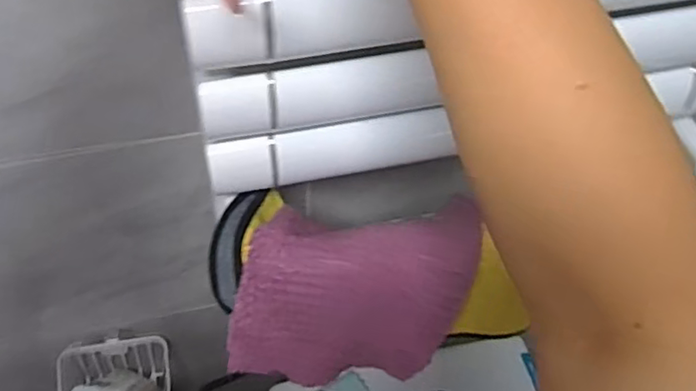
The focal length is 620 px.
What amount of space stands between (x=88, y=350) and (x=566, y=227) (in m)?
0.68

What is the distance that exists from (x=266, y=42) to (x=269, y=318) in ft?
0.67

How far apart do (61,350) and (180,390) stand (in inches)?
23.11

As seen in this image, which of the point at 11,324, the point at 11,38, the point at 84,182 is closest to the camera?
the point at 11,38

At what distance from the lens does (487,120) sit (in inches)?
9.20

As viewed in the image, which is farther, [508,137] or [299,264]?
[299,264]

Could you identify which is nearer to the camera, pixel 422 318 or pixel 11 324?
pixel 422 318

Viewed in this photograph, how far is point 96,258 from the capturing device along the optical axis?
2.150 feet

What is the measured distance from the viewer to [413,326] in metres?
0.48

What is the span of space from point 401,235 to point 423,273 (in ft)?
0.11

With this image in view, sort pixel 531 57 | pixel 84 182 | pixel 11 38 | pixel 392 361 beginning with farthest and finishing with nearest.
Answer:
1. pixel 84 182
2. pixel 392 361
3. pixel 11 38
4. pixel 531 57

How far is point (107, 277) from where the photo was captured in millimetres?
679

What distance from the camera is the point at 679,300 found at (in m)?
0.23

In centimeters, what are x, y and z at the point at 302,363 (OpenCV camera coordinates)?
(-3.8, 13.4, 48.9)

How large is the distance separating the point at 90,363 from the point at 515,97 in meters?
0.74

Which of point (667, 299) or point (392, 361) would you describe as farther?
point (392, 361)

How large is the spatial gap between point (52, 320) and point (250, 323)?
1.285ft

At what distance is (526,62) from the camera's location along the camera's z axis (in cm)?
22.0

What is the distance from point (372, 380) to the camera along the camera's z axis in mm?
850

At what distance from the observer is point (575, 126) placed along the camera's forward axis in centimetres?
22.3

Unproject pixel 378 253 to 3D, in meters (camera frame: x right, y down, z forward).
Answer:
(0.020, 0.042, 0.455)

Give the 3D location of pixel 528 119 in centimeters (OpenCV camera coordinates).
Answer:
(6.3, -2.7, 22.7)

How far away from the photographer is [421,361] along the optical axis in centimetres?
50.3
